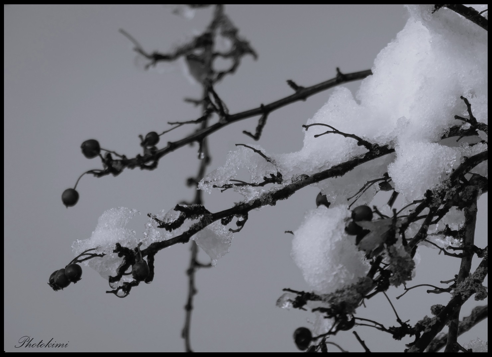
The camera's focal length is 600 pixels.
**Question:** Tell me the distance from the viewpoint to the berry stem at pixel x=84, y=173.
(1) 6.6 centimetres
(2) 28.1 centimetres
(3) 3.2 centimetres
(4) 13.7 centimetres
**Answer:** (2)

**Question:** Please report the distance between the lens and the cluster of berry at pixel x=94, y=152.
(1) 51.7 centimetres
(2) 14.1 centimetres
(3) 7.4 centimetres
(4) 27.0 centimetres
**Answer:** (4)

**Question:** depth from camera for the clump of snow at pixel x=382, y=121
(1) 30.7 centimetres
(2) 9.7 centimetres
(3) 5.5 centimetres
(4) 17.3 centimetres
**Answer:** (1)

